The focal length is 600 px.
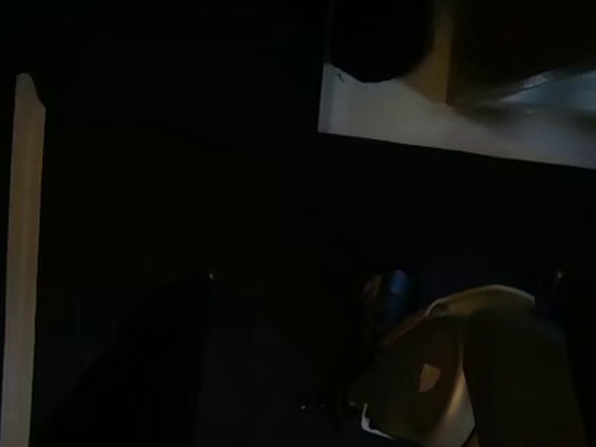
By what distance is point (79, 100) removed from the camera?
0.663 m

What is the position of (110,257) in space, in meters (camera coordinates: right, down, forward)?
(-0.209, 0.037, 0.686)

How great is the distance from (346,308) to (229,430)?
0.203 m

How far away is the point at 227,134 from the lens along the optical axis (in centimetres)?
66.8

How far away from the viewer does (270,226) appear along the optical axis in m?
0.682

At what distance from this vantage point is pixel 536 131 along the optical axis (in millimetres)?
660

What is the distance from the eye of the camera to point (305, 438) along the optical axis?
717mm

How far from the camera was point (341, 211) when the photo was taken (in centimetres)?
67.8

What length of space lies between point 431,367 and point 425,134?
0.394 metres

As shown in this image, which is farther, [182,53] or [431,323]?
[182,53]

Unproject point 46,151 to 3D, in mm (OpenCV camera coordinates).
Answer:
(-272, -79, 668)

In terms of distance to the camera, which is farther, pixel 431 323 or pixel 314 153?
pixel 314 153

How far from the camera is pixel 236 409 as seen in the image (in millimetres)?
709

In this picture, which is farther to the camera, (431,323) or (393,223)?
(393,223)

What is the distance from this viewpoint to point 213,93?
0.661 metres

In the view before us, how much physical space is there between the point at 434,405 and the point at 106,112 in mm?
513

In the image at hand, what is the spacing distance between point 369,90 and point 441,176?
128 millimetres

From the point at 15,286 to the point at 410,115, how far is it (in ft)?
1.578

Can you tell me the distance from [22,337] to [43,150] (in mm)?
213

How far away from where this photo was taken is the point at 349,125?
0.659m

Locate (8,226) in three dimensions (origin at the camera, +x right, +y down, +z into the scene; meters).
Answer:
(-0.317, 0.003, 0.680)
